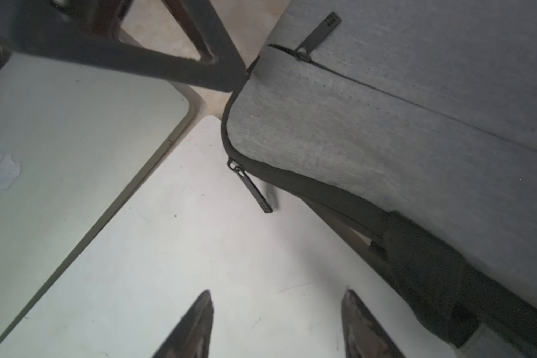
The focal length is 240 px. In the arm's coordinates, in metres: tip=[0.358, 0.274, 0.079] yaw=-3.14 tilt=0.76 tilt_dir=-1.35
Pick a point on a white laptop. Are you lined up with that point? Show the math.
White laptop: pixel (182, 246)
Going straight down, the gripper lands at: (297, 268)
Error right in the picture ≈ -0.081 m
Error up in the picture ≈ 0.010 m
Picture right, in the arm's axes = (cos(yaw), sin(yaw)) = (cos(-3.14), sin(-3.14)) = (-1.000, -0.002)
Picture up, in the arm's axes = (-sin(yaw), cos(yaw)) = (0.002, -1.000)
Move = error right * picture right + error up * picture up = -0.081 * (-1.000, -0.002) + 0.010 * (0.002, -1.000) = (0.081, -0.010) m
Goal = tip + move = (0.358, 0.274) + (0.081, -0.010) = (0.439, 0.264) m
Length of the move = sqrt(0.081^2 + (-0.010)^2) = 0.082 m
Lined up (within 0.02 m)? 0.082 >= 0.02, so no
